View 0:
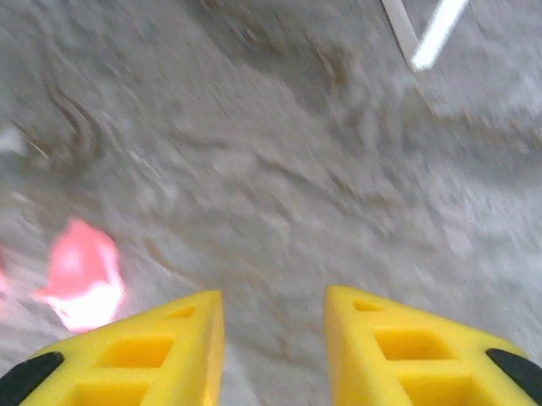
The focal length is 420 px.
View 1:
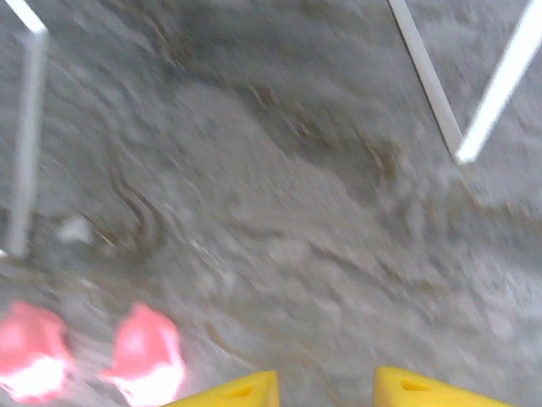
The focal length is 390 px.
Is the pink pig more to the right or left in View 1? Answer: Left.
